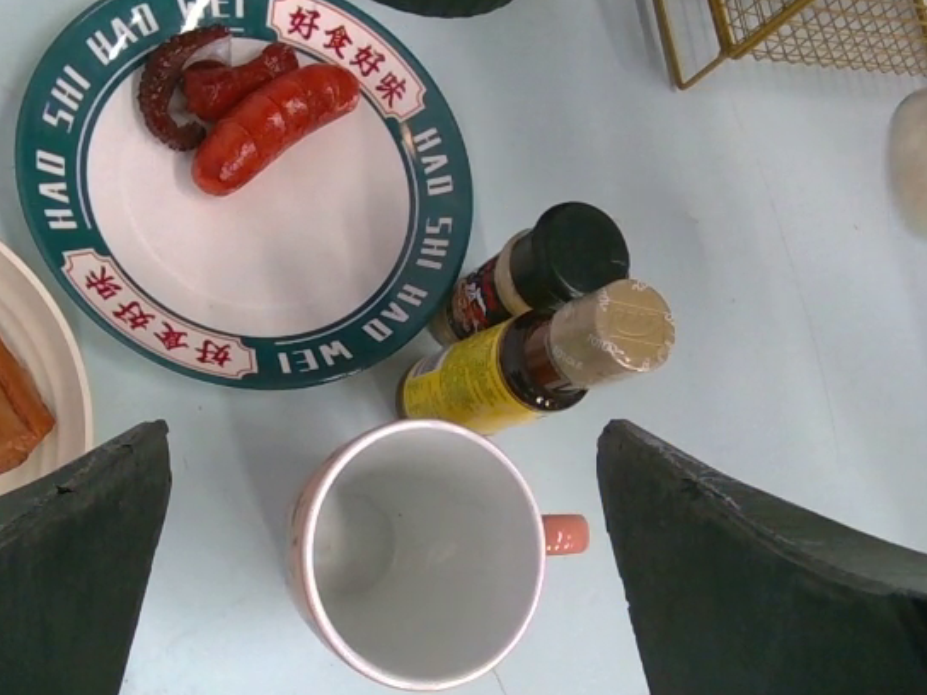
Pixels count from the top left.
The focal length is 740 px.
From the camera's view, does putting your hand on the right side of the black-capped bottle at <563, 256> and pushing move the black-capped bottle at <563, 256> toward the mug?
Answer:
Yes
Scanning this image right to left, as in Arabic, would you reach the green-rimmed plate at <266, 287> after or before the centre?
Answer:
After
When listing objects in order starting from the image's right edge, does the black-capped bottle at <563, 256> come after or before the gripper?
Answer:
Before
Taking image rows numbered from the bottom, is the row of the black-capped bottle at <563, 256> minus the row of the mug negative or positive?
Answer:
Positive
